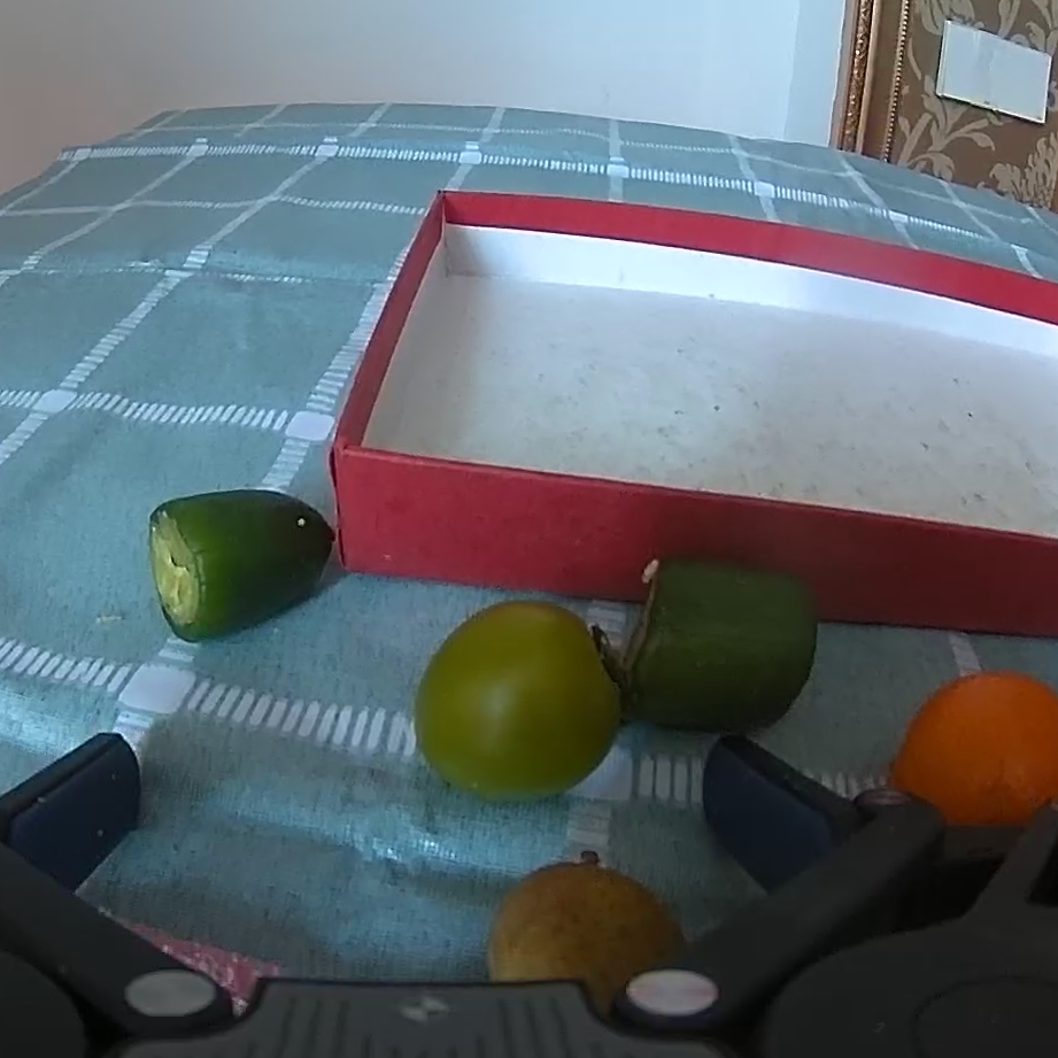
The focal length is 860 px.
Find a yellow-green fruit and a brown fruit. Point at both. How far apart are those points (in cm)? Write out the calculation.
Yellow-green fruit: pixel (518, 696), depth ~ 13.5 cm
Brown fruit: pixel (576, 919), depth ~ 10.7 cm
Gap in the image plane ~ 2.7 cm
Depth gap = 13.5 - 10.7 = 2.8 cm
Straight-line distance = sqrt(gap in the image plane**2 + depth gap**2) = sqrt(2.7**2 + 2.8**2) = 3.9 cm
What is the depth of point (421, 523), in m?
0.18
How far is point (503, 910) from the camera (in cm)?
11.5
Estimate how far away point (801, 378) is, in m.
0.27
